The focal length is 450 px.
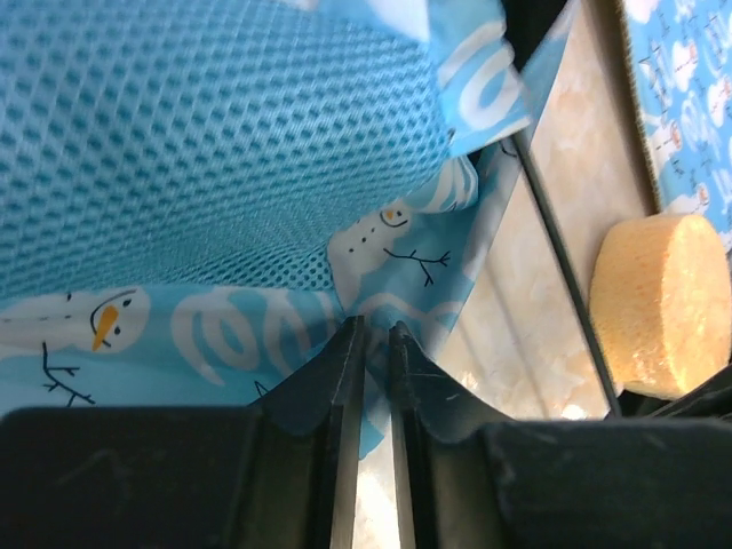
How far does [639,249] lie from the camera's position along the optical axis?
0.240m

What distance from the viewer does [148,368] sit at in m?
0.113

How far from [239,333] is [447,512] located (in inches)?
3.72

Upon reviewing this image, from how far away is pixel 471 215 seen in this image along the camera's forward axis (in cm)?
14.9

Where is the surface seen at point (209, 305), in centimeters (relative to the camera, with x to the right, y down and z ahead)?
(-4.4, 0.8, 12.2)

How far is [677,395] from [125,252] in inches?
10.86

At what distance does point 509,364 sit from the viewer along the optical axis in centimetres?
21.0

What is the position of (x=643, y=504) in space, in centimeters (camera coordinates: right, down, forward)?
(1.8, 1.5, 3.0)

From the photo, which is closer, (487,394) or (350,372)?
(350,372)

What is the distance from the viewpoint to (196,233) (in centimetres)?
9.9

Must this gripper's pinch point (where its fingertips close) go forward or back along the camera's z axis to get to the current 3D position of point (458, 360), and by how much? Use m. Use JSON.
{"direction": "forward", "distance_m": 0.041}

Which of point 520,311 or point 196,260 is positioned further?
point 520,311

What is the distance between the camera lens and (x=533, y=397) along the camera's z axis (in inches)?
8.70

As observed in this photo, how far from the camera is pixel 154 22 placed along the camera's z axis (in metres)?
0.077

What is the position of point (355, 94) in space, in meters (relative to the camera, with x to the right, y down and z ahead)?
(-0.004, -0.039, 0.096)

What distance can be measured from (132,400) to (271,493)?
0.285 ft

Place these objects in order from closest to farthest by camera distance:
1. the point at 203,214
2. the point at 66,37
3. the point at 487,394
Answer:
the point at 66,37 < the point at 203,214 < the point at 487,394

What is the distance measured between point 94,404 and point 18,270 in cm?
3.7

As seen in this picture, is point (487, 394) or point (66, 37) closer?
point (66, 37)

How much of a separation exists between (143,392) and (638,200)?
30.6 cm

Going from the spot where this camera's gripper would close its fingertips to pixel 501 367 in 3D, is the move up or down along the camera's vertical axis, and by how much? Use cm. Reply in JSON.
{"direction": "down", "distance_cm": 2.4}

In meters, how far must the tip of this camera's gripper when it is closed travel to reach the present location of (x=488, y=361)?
0.077

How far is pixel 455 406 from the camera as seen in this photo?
0.260 feet

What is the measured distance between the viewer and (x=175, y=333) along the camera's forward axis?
0.117m

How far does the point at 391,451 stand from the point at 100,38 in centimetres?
15.0

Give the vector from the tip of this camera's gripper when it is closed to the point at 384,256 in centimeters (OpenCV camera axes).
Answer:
(0.3, -2.5, 0.1)

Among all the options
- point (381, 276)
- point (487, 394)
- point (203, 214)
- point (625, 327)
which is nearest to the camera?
point (203, 214)
